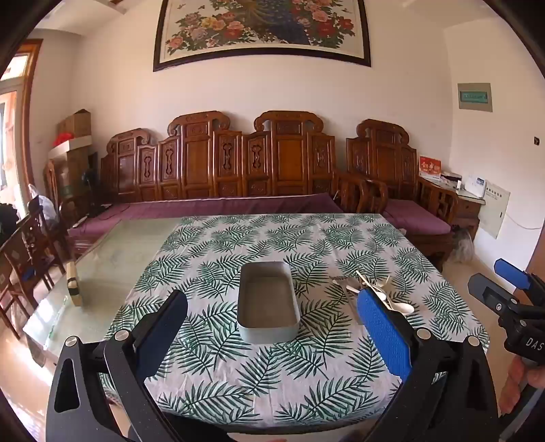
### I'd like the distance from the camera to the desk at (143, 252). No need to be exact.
Approximately 66cm

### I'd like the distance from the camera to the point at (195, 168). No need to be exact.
Approximately 149cm

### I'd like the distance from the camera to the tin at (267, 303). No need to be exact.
Approximately 48cm

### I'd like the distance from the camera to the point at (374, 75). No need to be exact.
Approximately 123cm

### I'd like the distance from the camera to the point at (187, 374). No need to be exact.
Approximately 30cm

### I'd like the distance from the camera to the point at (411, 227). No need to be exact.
Approximately 104cm

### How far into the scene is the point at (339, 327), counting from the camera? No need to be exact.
Approximately 40cm

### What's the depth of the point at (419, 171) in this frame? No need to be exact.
Approximately 150cm

